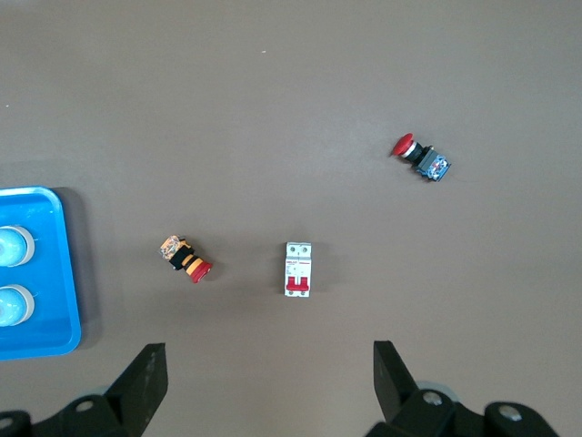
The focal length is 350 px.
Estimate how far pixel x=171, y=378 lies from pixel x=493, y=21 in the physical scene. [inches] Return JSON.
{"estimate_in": 29.4}
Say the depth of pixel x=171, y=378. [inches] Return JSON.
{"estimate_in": 22.7}
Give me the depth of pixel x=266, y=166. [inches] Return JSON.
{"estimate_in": 21.3}
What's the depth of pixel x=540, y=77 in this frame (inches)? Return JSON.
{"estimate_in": 20.5}
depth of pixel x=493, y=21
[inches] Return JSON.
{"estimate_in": 20.3}
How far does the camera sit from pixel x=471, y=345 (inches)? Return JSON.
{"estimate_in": 22.2}
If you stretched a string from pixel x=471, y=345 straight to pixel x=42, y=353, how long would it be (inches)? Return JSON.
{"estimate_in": 26.7}
